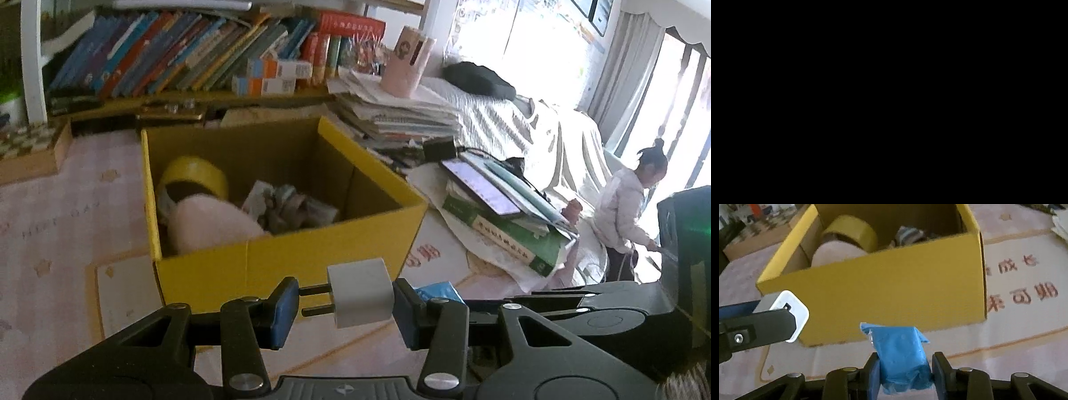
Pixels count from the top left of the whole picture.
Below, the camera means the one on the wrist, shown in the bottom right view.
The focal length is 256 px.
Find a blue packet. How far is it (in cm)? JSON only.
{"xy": [902, 355], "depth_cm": 13.0}
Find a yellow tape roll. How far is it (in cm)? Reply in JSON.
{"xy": [851, 231], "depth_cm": 36.7}
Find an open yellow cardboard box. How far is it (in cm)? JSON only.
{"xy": [887, 283], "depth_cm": 23.9}
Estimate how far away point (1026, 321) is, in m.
0.264
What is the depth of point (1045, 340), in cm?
24.1
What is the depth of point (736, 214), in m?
0.829
